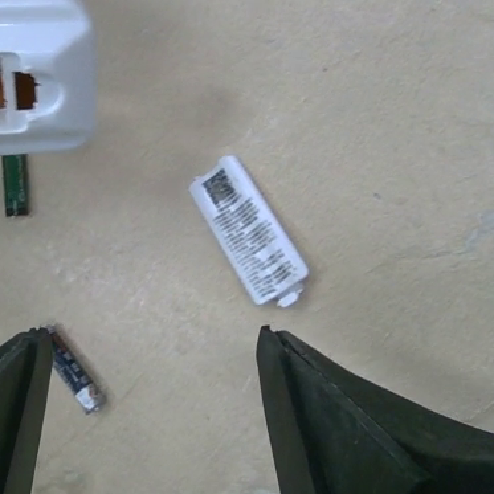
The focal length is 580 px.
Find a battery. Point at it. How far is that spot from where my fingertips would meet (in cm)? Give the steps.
Where the fingertips would meet: pixel (154, 330), depth ~ 14.8 cm
Battery: pixel (70, 371), depth ~ 24.8 cm
Ahead = object depth - fingertip depth = 24.8 - 14.8 = 10.0 cm
Right of the fingertips ~ -3.7 cm
Down from the fingertips ~ 3.6 cm
Total distance = sqrt(ahead**2 + right**2 + down**2) = sqrt(10.0**2 + (-3.7)**2 + 3.6**2) = 11.3 cm
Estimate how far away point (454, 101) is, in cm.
19.5
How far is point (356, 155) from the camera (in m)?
0.208
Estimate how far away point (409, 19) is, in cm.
20.0
